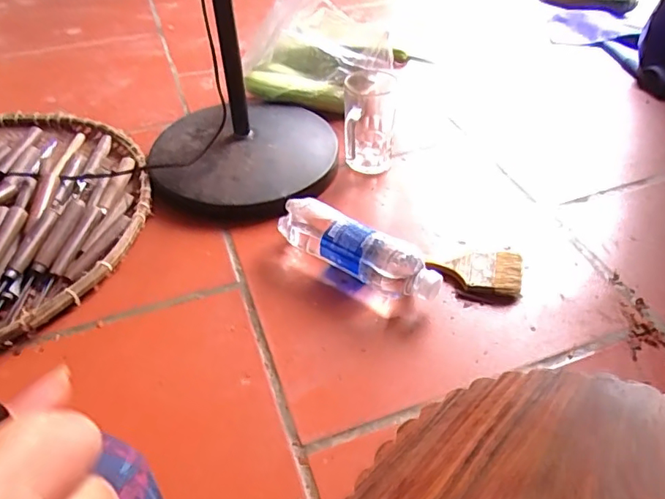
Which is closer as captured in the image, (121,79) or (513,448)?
(513,448)

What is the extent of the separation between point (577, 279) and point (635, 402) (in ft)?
1.447

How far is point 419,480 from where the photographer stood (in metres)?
0.233

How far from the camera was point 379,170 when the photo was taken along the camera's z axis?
79.9 cm

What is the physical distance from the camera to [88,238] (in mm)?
682

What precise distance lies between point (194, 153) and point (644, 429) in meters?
0.680

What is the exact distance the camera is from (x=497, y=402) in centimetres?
24.9

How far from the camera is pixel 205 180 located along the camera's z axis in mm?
739

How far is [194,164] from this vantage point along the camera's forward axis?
2.460ft

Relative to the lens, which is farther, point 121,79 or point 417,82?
point 121,79

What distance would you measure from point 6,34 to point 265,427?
1.242 meters

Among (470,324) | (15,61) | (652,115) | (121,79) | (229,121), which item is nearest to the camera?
(470,324)

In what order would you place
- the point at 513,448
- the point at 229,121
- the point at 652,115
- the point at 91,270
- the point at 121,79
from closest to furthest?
the point at 513,448 < the point at 91,270 < the point at 229,121 < the point at 652,115 < the point at 121,79

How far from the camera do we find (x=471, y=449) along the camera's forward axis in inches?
9.24

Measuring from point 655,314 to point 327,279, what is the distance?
0.373m

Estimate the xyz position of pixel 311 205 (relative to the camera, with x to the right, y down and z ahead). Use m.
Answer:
(-0.026, -0.055, 0.662)

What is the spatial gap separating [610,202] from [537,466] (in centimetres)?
61.8

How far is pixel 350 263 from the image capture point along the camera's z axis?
0.601 metres

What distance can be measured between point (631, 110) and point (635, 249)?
0.387 meters

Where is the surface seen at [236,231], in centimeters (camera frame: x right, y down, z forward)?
(-12.4, -2.3, 70.1)

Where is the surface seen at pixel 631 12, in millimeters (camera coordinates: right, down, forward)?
(726, -577, 1271)

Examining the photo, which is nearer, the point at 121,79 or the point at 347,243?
the point at 347,243

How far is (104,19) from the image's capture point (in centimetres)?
127.6
